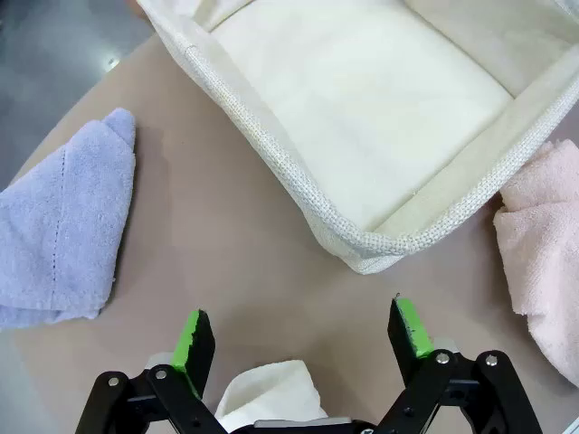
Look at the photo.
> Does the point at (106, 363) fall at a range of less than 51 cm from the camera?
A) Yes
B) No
A
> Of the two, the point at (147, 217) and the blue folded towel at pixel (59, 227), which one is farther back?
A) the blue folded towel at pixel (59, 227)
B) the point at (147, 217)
B
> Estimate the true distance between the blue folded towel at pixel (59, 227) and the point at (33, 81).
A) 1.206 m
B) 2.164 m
B
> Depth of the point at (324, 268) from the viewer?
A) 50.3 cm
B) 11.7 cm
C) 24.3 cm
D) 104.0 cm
C
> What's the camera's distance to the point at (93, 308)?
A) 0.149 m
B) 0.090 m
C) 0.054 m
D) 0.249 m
D
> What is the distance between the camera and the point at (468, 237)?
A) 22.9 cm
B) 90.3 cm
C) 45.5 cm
A
